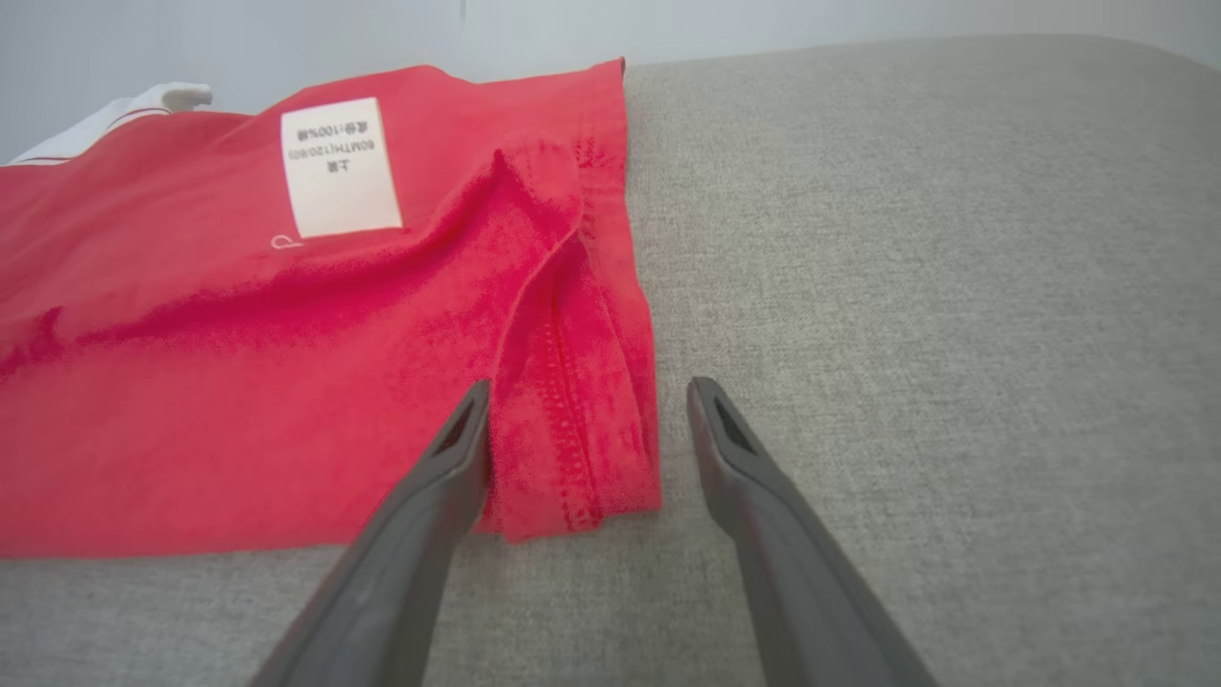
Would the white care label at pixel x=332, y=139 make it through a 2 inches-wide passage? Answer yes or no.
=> yes
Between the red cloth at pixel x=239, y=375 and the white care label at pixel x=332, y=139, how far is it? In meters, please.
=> 0.065
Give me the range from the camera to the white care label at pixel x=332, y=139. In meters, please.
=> 0.114
